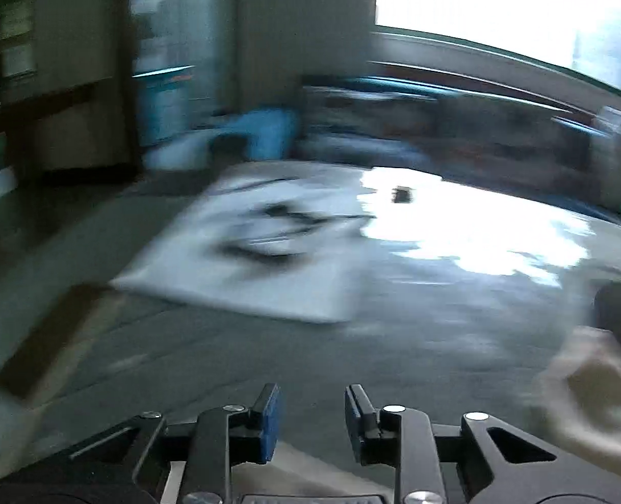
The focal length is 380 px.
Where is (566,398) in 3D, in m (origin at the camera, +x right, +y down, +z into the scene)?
(0.208, 0.111, 0.238)

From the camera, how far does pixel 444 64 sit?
2217mm

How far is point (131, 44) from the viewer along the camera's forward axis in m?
1.996

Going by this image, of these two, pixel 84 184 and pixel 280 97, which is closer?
pixel 280 97

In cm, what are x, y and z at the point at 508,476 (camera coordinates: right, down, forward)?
(3.9, 4.2, 5.6)

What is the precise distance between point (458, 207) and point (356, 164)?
114.2cm

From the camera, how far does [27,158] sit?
2.207 meters

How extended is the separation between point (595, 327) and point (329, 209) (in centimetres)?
35.4

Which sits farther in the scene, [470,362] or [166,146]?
[166,146]

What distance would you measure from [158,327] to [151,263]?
0.103 metres

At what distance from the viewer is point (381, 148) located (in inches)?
64.74

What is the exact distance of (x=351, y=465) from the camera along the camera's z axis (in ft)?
0.659

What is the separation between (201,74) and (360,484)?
394.6 cm

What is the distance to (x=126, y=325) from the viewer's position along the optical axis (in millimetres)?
300

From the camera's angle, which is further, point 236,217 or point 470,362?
point 236,217

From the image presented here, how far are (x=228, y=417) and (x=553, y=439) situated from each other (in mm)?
244

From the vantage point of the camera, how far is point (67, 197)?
88.79 inches

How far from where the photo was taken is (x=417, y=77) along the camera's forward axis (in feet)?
6.521

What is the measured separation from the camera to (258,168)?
632mm

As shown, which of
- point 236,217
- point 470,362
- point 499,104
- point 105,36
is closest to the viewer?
point 470,362

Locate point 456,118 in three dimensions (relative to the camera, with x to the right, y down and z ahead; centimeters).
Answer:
(70.5, -67.3, 169.9)

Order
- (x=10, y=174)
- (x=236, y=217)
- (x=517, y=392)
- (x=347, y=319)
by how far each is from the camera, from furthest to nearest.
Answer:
(x=10, y=174) > (x=236, y=217) > (x=347, y=319) > (x=517, y=392)

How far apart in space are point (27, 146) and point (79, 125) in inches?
20.19
